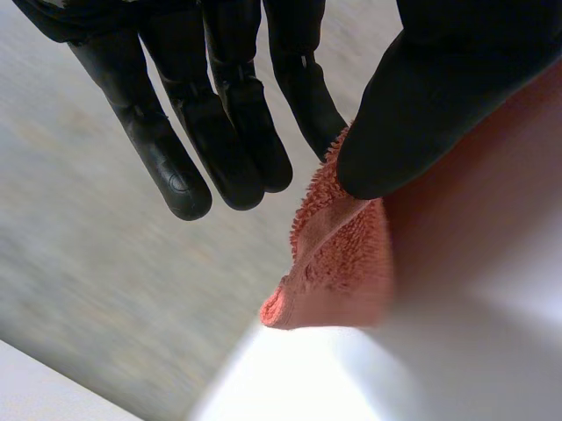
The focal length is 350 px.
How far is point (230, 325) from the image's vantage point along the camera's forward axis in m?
0.564

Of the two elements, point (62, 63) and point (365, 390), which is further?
point (62, 63)

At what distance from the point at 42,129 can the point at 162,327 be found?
34.7cm

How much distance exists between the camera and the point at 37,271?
1.657 feet

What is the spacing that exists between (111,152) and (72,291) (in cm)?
21.9

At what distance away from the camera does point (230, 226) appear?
0.559m

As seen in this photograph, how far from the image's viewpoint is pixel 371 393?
253 mm

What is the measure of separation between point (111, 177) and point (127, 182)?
0.082 feet

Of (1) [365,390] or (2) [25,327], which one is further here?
(2) [25,327]

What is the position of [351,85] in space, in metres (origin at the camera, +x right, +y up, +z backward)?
(0.120, 0.221, -0.593)

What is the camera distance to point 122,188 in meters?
0.525

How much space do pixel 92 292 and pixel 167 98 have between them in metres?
0.319

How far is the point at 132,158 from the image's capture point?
52.6 centimetres

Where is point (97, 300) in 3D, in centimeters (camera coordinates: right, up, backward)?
(-28.2, -13.3, -52.2)

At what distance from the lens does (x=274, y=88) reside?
56.7cm

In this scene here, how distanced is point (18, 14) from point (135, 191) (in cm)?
29.7

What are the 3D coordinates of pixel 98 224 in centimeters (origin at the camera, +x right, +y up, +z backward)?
(-27.7, -1.6, -52.0)

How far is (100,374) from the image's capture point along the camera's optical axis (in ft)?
1.727

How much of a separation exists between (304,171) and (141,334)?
1.210ft

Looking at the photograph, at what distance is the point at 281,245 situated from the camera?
57.6cm
